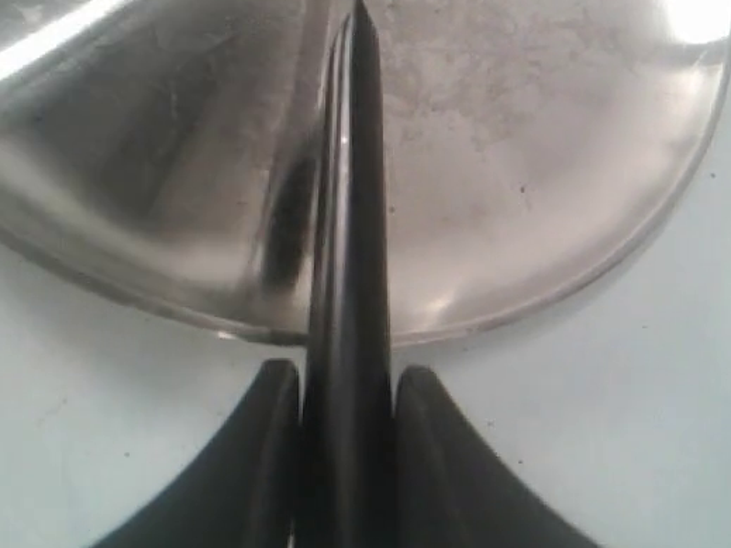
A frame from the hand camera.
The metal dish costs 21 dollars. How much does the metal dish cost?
21 dollars
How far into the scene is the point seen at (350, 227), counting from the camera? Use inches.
5.2
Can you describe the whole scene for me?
A shiny, round metal dish or plate with a raised rim sits on a pale, speckled surface. A long, dark, glossy object with a pointed tip reaches up over it from the bottom of the photo, with dark gripper fingers on either side of its lower part.
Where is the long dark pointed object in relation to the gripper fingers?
Its lower part is between the two dark gripper fingers.
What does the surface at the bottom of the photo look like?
It is a plain, pale, whitish surface with a few small dark specks.
